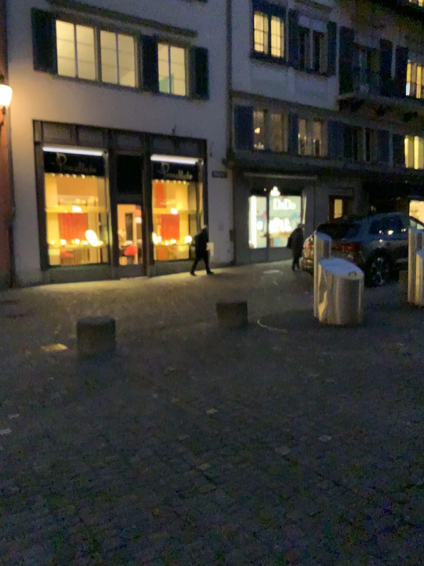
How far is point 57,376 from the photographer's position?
15.7 feet

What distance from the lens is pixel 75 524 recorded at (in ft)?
7.43

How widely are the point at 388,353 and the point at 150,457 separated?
9.97 ft

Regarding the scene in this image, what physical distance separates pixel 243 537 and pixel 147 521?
47 centimetres

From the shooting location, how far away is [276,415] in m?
3.51

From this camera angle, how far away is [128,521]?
226cm

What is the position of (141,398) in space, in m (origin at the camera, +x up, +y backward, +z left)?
(-1.04, -4.07, 0.60)

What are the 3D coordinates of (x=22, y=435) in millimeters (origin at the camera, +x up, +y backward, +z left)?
(-1121, -3344, 1336)

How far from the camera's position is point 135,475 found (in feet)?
8.88

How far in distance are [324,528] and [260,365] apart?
8.91 ft

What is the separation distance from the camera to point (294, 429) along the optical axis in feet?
10.7

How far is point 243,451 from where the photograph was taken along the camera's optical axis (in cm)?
296

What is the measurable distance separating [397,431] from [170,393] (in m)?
1.90

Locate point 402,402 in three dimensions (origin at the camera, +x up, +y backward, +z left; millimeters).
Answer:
(-950, -3584, -1445)

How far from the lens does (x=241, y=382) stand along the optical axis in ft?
14.3

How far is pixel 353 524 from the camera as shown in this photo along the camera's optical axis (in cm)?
218
